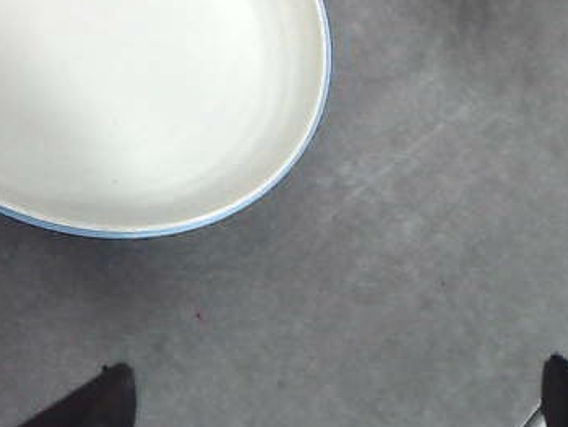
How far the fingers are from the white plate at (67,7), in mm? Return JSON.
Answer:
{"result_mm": 259}
